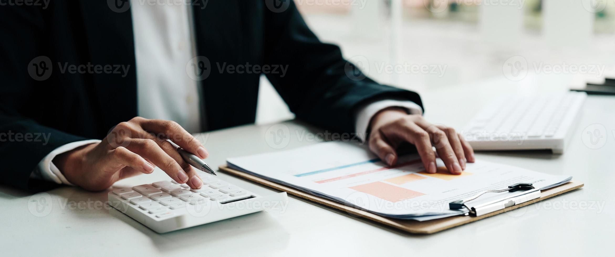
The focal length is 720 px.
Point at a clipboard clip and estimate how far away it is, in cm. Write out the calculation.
Position in the image: (500, 202)
Edge pixels: (449, 208), (539, 190)
Apparent size = sqrt((539 - 449)^2 + (208 - 190)^2) = 92 px
Physical size: about 8.4 cm
Distance from the camera = focal length * physical size / apparent size = 720 * 8.4 / 92 = 65.7 cm
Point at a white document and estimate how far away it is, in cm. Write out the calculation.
Position in the image: (384, 181)
Edge pixels: (227, 161), (566, 181)
Apparent size = sqrt((566 - 227)^2 + (181 - 161)^2) = 340 px
Physical size: about 35.8 cm
Distance from the camera = focal length * physical size / apparent size = 720 * 35.8 / 340 = 75.8 cm
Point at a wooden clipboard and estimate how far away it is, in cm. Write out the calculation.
Position in the image: (404, 224)
Edge pixels: (219, 168), (578, 187)
Apparent size = sqrt((578 - 219)^2 + (187 - 168)^2) = 360 px
Physical size: about 31.6 cm
Distance from the camera = focal length * physical size / apparent size = 720 * 31.6 / 360 = 63.2 cm
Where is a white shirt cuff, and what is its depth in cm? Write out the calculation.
Position in the image: (51, 168)
Edge pixels: (38, 178), (95, 139)
Apparent size = sqrt((95 - 38)^2 + (178 - 139)^2) = 69 px
Physical size: about 7.6 cm
Distance from the camera = focal length * physical size / apparent size = 720 * 7.6 / 69 = 79.3 cm
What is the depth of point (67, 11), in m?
1.021
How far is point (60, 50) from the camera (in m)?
1.024
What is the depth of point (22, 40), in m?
0.950
